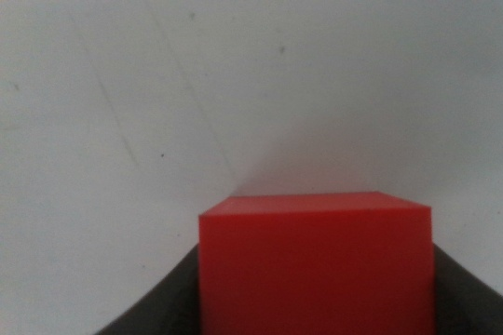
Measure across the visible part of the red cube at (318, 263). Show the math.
Real size ≈ 5.4 cm
Opposite edges: (199, 263), (433, 263)
Apparent size = 433 − 199 = 234 px
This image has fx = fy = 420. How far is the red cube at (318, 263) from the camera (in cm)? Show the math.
Distance from the camera = focal length × real size ÷ apparent size = 420 × 5.4 ÷ 234 = 9.7 cm
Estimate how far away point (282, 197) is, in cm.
13.6
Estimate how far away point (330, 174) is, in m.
0.149
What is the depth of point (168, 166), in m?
0.140
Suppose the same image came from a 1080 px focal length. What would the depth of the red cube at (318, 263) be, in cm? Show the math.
Distance from the camera = focal length × real size ÷ apparent size = 1080 × 5.4 ÷ 234 = 24.9 cm
